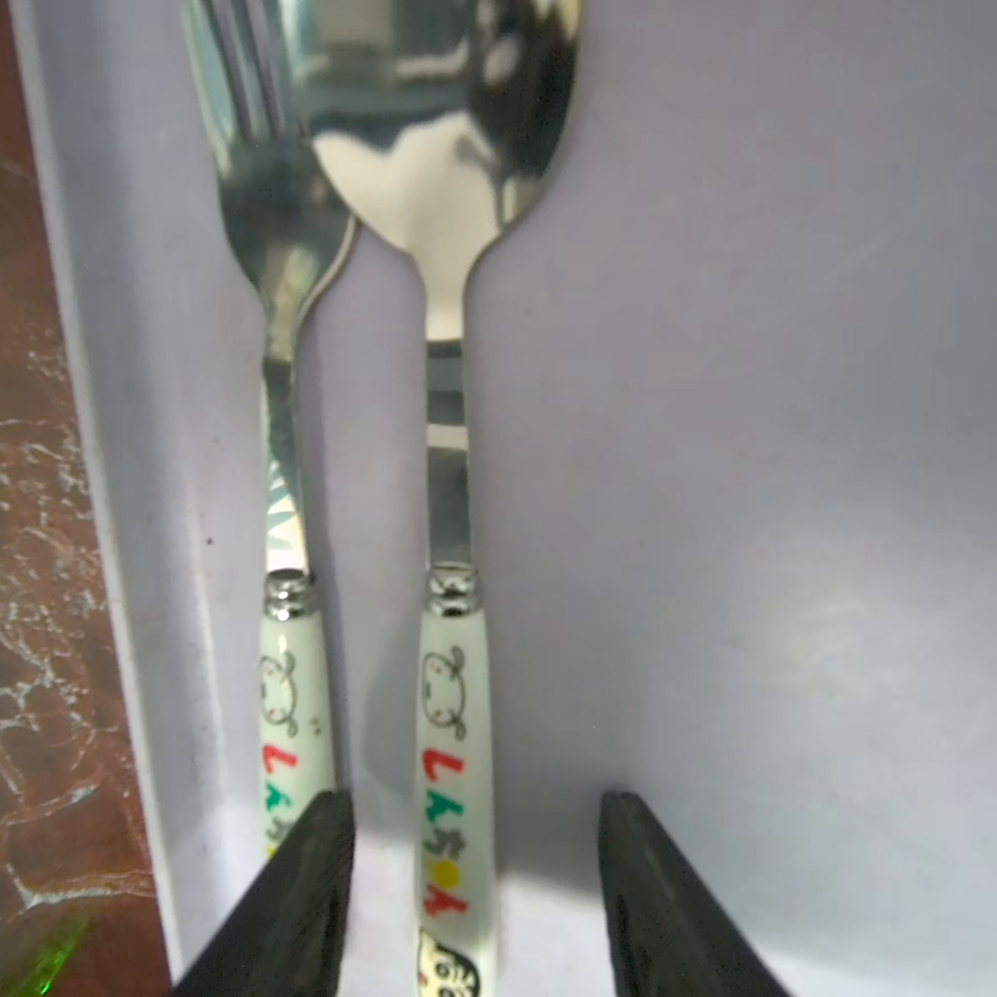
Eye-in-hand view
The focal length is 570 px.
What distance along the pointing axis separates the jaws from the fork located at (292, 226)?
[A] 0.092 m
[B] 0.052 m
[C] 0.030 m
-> [C]
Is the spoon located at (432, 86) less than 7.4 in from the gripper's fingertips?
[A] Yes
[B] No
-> [A]
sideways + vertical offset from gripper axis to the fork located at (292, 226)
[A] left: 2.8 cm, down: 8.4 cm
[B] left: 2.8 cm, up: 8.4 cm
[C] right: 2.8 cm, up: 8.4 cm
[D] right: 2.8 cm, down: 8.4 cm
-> [B]
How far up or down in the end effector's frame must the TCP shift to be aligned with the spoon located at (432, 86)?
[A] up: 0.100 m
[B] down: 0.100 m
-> [A]
